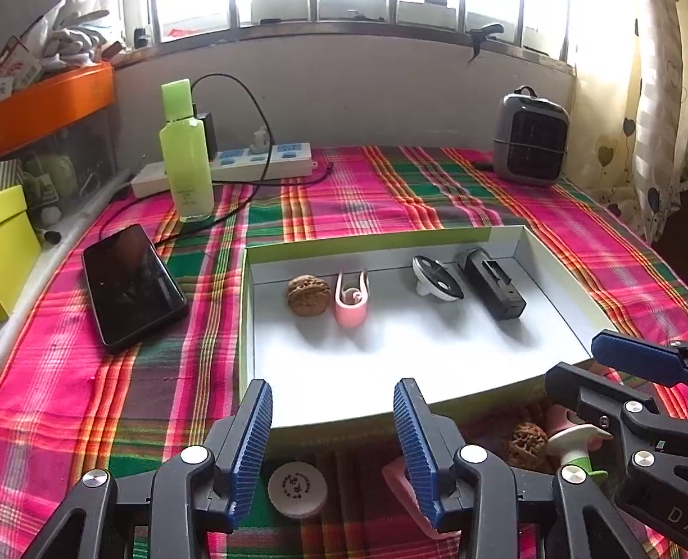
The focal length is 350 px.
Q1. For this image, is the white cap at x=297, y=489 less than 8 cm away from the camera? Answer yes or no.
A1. No

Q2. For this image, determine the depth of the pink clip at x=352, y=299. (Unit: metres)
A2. 0.241 m

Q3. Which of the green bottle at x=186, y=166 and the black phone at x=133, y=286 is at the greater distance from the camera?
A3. The green bottle

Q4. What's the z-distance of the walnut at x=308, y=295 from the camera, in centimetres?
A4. 22.7 cm

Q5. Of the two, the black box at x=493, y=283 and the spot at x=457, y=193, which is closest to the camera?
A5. The black box at x=493, y=283

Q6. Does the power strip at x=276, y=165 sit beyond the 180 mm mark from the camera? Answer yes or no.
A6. Yes

